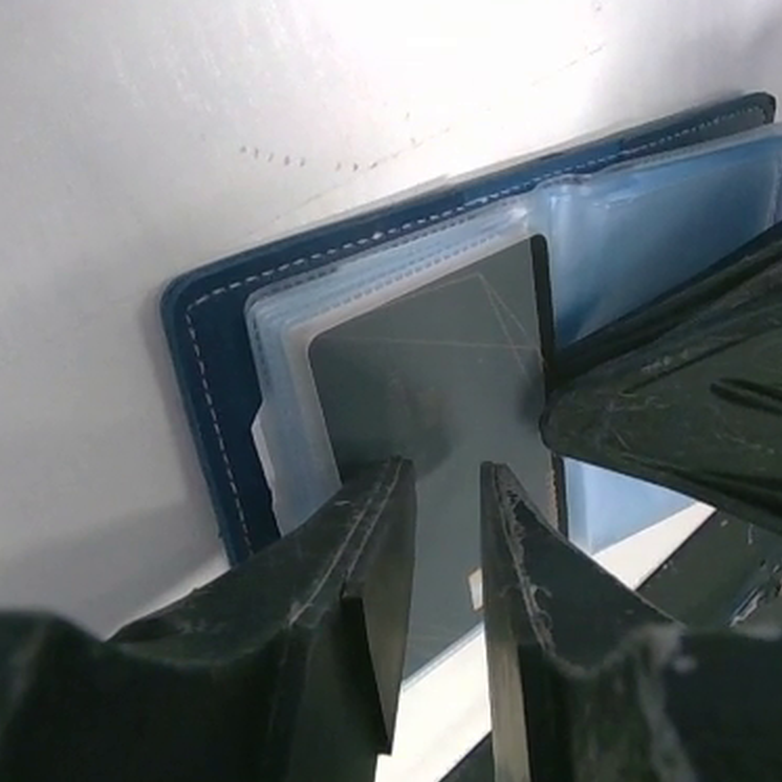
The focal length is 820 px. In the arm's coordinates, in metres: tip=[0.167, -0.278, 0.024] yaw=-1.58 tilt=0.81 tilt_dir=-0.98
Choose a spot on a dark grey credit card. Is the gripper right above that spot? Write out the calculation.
Dark grey credit card: pixel (426, 376)
Spot straight below the gripper: (406, 447)
Offset right in the image ≈ 0.006 m
Offset up in the image ≈ 0.013 m
Image right, in the arm's axes = (cos(yaw), sin(yaw)) = (cos(-1.58), sin(-1.58)) = (-0.009, -1.000)
Image up, in the arm's axes = (-sin(yaw), cos(yaw)) = (1.000, -0.009)
Move = offset right × image right + offset up × image up = 0.006 × (-0.009, -1.000) + 0.013 × (1.000, -0.009) = (0.013, -0.006) m
Target = tip + move = (0.167, -0.278) + (0.013, -0.006) = (0.180, -0.284) m
Length of the move = √(0.013² + (-0.006)²) = 0.014 m
Lined up (within 0.02 m)? 0.014 < 0.02, so yes
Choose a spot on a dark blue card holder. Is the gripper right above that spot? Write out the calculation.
Dark blue card holder: pixel (208, 376)
Spot straight below the gripper: (406, 447)
Offset right in the image ≈ -0.033 m
Offset up in the image ≈ 0.024 m
Image right, in the arm's axes = (cos(yaw), sin(yaw)) = (cos(-1.58), sin(-1.58)) = (-0.009, -1.000)
Image up, in the arm's axes = (-sin(yaw), cos(yaw)) = (1.000, -0.009)
Move = offset right × image right + offset up × image up = -0.033 × (-0.009, -1.000) + 0.024 × (1.000, -0.009) = (0.024, 0.033) m
Target = tip + move = (0.167, -0.278) + (0.024, 0.033) = (0.191, -0.245) m
Length of the move = √(0.024² + 0.033²) = 0.041 m
Lined up (within 0.02 m)? 0.041 ≥ 0.02, so no
